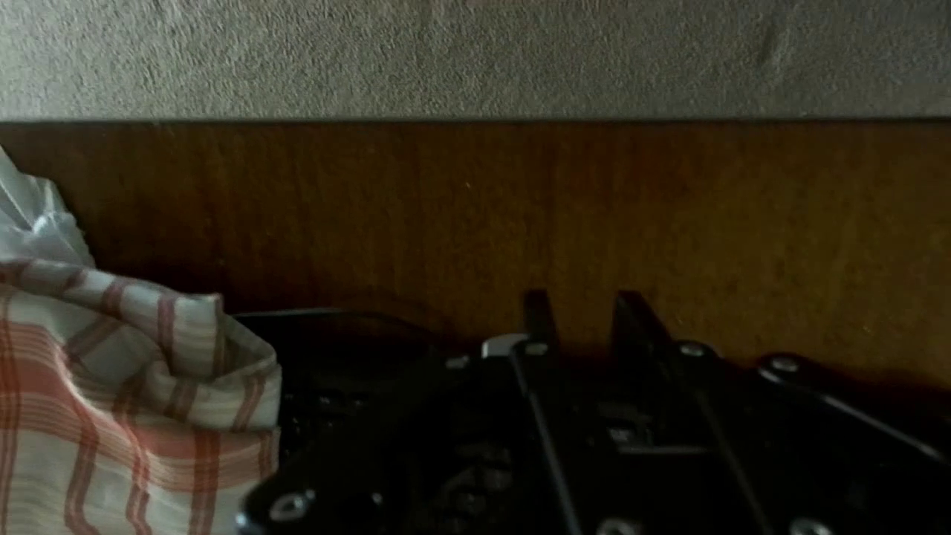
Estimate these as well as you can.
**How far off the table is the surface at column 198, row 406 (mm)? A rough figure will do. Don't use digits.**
sixty-eight millimetres

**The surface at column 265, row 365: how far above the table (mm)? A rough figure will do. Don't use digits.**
forty-one millimetres

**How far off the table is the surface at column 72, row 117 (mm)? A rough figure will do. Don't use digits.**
zero millimetres

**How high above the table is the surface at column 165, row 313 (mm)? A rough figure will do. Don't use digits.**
forty-nine millimetres

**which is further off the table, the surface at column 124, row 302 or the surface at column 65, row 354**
the surface at column 65, row 354

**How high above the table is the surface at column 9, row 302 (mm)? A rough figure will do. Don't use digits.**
seventy-seven millimetres

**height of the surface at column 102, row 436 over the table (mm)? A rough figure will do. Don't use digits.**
seventy-five millimetres

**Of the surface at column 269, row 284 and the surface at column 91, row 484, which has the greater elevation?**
the surface at column 91, row 484

